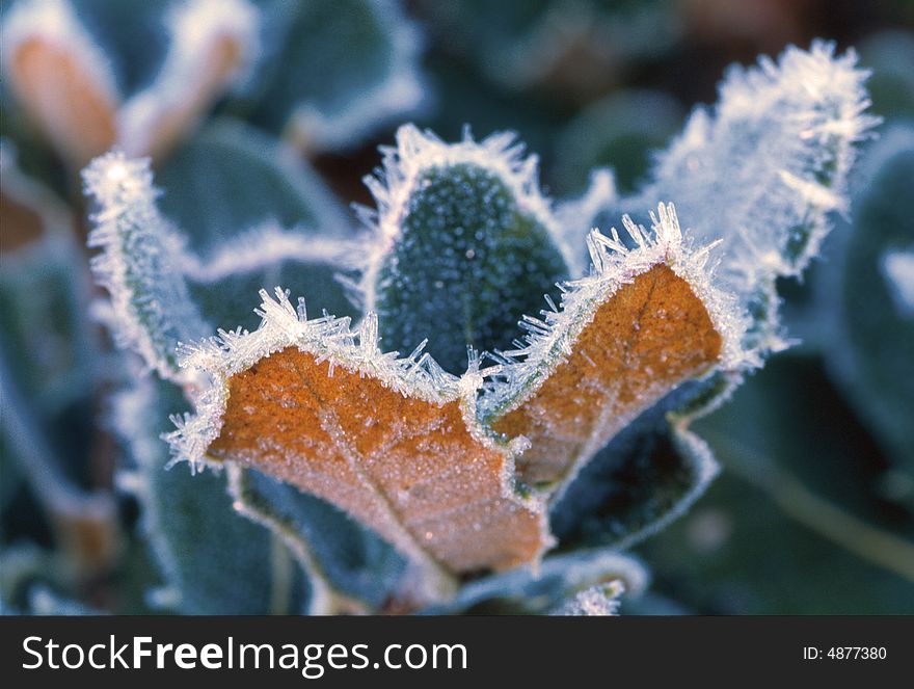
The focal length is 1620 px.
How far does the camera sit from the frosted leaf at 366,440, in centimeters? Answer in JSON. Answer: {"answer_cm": 11.0}
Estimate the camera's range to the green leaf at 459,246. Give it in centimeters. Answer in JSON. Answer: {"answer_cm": 12.0}
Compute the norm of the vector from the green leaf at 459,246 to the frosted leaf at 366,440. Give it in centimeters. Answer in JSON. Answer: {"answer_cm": 1.8}
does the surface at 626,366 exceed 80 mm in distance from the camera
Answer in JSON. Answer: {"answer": true}
